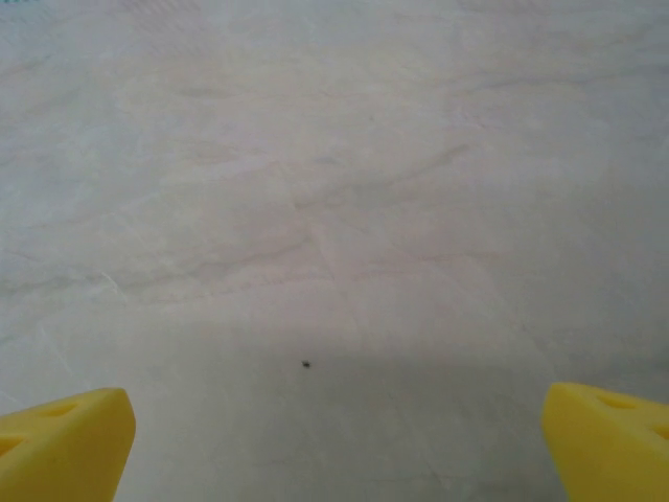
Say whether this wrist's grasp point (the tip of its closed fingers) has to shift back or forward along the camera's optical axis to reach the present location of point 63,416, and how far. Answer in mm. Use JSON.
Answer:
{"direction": "back", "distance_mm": 17}

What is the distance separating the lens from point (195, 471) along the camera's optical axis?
13.8 cm

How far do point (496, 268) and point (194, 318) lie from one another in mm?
127

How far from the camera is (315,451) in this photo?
13.6cm

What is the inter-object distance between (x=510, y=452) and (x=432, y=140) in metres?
0.153

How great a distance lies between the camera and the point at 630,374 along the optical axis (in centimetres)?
13.8

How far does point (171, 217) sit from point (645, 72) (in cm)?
27.4

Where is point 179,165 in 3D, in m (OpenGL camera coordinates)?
(-0.086, 0.050, -0.235)

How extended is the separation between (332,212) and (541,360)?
108 millimetres

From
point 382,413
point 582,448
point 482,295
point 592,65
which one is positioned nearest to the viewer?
point 582,448

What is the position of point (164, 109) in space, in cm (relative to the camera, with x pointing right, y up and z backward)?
(-11.0, 9.5, -27.2)

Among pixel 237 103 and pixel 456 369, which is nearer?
pixel 456 369

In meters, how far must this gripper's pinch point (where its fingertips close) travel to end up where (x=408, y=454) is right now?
0.055

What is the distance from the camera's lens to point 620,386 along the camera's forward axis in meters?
0.136

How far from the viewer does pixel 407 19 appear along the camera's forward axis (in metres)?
0.303

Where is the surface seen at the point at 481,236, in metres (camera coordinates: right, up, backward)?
(0.066, 0.007, -0.179)

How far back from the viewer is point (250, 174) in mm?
223

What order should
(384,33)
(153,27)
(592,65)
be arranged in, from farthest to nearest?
(153,27)
(384,33)
(592,65)

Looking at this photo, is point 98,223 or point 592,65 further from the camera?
point 592,65

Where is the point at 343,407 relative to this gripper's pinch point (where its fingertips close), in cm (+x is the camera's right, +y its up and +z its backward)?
(0.3, -1.9, -5.1)

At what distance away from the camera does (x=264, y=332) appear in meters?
0.165

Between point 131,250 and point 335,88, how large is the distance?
0.513 ft

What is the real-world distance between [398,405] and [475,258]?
70 millimetres

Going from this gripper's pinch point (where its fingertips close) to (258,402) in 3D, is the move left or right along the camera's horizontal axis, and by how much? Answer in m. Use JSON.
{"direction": "left", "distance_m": 0.027}

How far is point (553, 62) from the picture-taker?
24.8cm

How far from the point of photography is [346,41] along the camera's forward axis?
29.4 centimetres

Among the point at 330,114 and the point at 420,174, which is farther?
the point at 330,114
